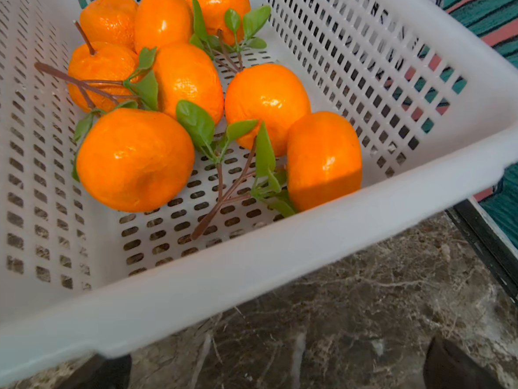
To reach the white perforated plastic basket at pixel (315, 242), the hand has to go right.
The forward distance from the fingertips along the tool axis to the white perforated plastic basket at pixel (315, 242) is 1.6 centimetres.
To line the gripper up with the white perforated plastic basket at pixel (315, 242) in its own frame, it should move 1.2 centimetres to the right and 2.9 centimetres up.
